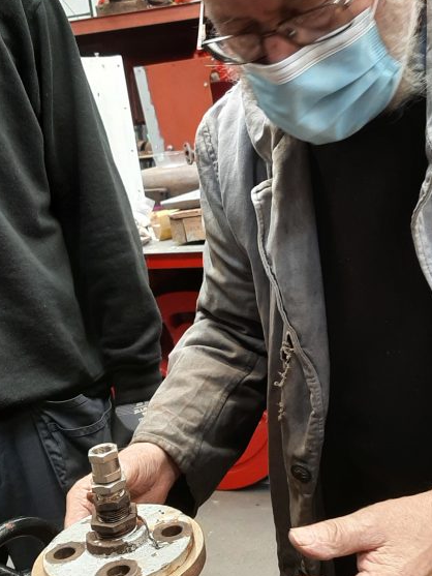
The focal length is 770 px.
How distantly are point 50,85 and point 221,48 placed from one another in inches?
25.0

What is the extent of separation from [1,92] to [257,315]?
2.07ft

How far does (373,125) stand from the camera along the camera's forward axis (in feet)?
3.24

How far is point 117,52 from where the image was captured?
16.2 feet

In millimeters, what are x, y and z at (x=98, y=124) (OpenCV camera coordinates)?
(-229, -322, 1544)

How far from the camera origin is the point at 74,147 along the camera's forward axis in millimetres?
1513

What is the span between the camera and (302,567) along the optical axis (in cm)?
119

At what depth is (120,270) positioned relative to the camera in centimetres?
153

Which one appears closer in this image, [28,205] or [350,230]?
[350,230]

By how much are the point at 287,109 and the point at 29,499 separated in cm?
90

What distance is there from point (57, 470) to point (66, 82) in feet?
2.39

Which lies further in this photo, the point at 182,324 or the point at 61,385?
the point at 182,324

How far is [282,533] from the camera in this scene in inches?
48.0

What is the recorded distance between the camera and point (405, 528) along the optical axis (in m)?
0.76

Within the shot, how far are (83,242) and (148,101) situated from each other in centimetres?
353

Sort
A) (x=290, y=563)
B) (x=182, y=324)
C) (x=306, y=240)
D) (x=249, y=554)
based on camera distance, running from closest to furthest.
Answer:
(x=306, y=240), (x=290, y=563), (x=249, y=554), (x=182, y=324)

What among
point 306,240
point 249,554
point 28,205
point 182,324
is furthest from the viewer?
point 182,324

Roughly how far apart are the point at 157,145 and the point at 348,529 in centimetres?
436

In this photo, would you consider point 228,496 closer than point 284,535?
No

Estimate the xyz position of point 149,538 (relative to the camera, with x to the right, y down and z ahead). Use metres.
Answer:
(-0.06, 0.25, 0.77)

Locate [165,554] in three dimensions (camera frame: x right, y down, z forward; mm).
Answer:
(-47, 252, 738)

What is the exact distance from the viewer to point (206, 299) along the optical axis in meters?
1.22

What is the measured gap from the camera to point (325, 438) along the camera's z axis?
1.13m
